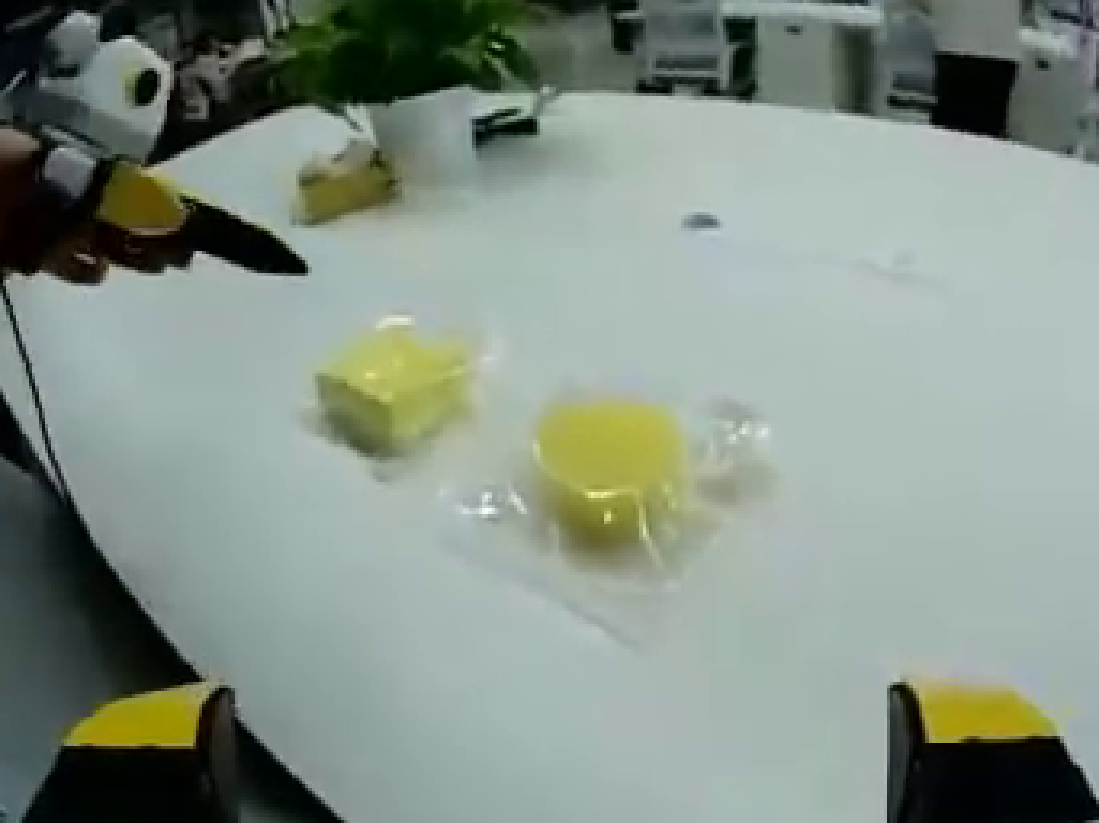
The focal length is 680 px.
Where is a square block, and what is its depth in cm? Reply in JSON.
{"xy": [393, 387], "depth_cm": 41.7}
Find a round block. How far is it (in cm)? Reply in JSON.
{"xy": [608, 458], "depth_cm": 34.9}
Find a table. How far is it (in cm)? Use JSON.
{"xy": [1036, 409], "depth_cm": 37.4}
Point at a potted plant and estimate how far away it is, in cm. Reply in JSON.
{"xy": [409, 56], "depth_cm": 78.2}
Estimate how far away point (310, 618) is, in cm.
32.5
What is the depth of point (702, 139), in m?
0.933
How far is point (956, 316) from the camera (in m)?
0.477
